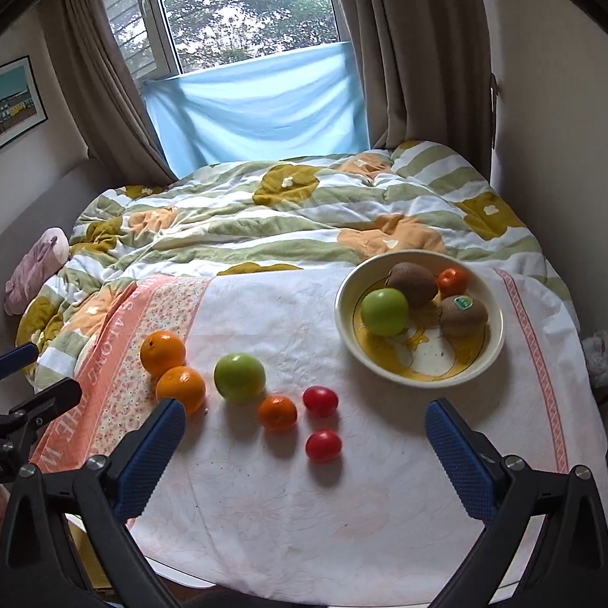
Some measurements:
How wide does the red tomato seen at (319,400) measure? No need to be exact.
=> 0.03 metres
